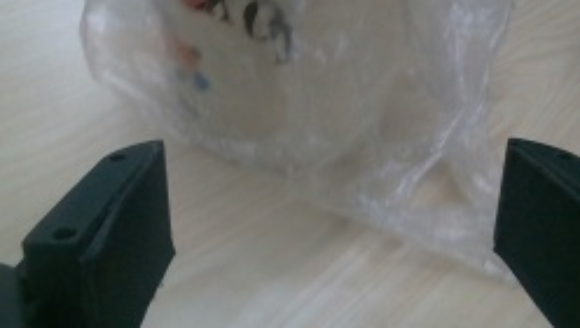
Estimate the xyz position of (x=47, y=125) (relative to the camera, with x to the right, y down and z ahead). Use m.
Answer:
(-0.127, -0.020, 0.263)

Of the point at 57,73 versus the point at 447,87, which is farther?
the point at 57,73

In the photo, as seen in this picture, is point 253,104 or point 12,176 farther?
point 12,176

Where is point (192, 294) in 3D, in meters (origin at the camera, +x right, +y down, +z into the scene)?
(-0.041, 0.055, 0.216)

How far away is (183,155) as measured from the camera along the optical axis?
0.863 ft

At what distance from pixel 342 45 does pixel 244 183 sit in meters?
0.095

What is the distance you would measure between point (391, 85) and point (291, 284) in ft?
0.316

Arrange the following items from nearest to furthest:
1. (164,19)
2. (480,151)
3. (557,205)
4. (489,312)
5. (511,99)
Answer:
(557,205)
(164,19)
(489,312)
(480,151)
(511,99)

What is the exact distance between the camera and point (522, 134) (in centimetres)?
31.0

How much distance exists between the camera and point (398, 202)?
0.228 metres

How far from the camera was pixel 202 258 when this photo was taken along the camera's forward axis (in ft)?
0.745

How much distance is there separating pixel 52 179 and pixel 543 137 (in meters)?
0.280

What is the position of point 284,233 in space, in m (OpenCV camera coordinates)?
(-0.003, 0.032, 0.242)

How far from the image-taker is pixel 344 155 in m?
0.218

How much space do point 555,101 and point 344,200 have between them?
19.9 cm

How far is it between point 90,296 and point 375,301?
0.578ft

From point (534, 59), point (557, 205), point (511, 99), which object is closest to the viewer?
point (557, 205)

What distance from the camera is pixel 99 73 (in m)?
0.223

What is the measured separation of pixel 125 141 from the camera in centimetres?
26.4

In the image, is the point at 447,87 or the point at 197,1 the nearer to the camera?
the point at 197,1

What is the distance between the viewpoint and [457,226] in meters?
0.224

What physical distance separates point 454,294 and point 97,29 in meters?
0.198

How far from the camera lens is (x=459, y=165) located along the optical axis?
255mm
